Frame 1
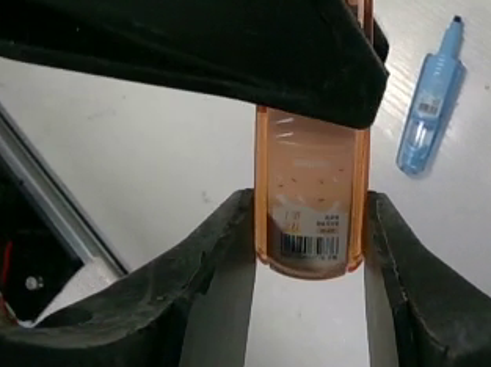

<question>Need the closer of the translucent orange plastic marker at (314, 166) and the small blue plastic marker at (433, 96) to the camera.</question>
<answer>The translucent orange plastic marker.</answer>
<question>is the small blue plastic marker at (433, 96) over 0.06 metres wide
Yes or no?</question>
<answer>No.</answer>
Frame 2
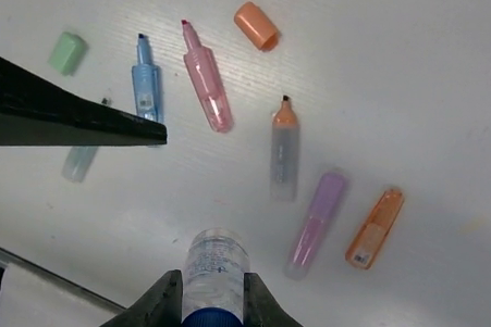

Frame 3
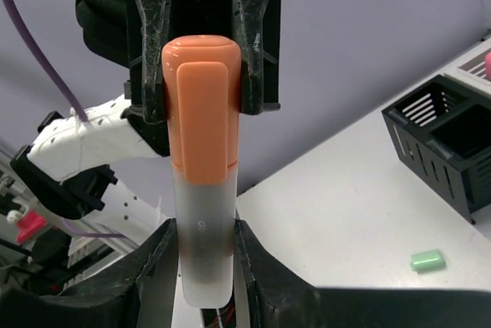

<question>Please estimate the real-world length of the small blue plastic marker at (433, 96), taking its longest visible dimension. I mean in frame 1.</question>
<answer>0.114 metres.</answer>
